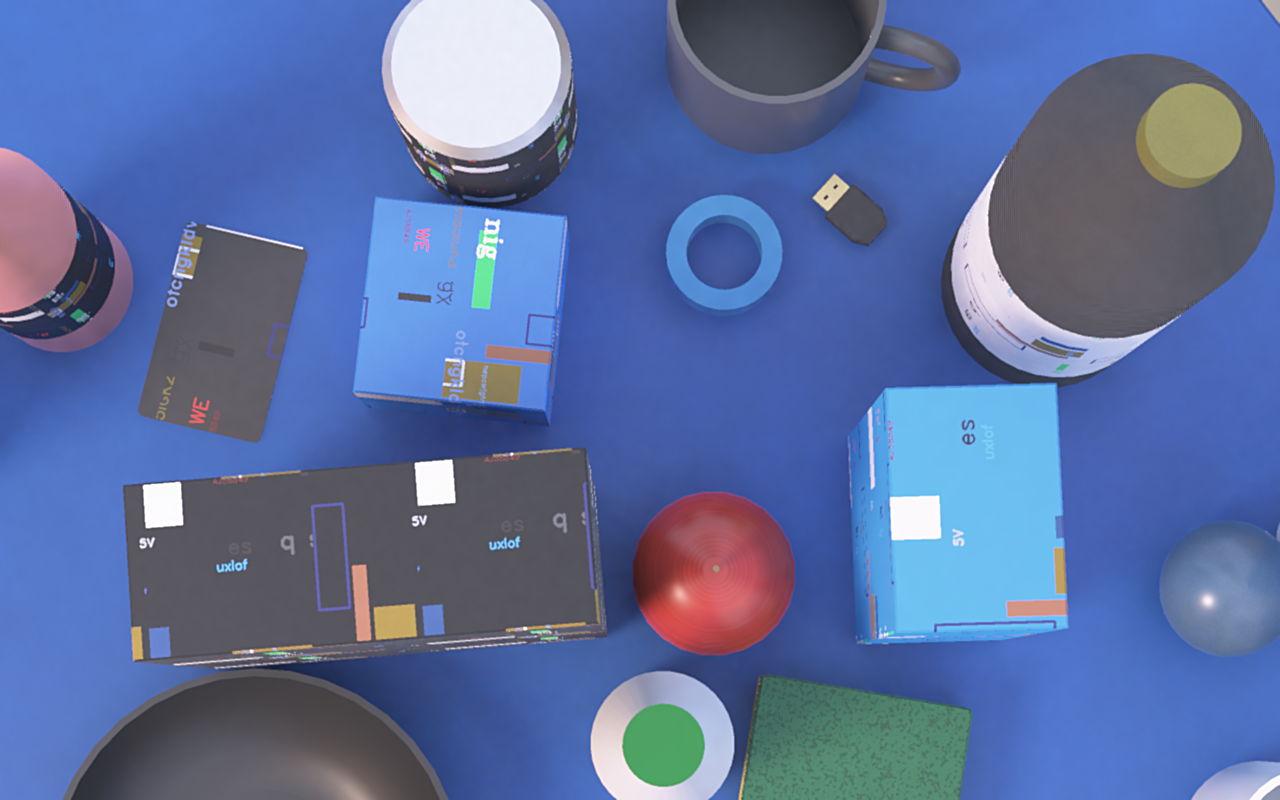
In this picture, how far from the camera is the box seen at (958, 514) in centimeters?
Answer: 95.1
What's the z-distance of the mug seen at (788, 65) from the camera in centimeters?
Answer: 114.7
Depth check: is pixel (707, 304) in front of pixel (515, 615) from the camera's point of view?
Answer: Nope
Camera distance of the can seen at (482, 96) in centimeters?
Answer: 103.7
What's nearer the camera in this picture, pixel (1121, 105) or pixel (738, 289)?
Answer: pixel (1121, 105)
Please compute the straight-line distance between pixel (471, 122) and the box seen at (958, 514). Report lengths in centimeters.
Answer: 24.7
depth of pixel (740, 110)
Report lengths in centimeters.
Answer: 107.2
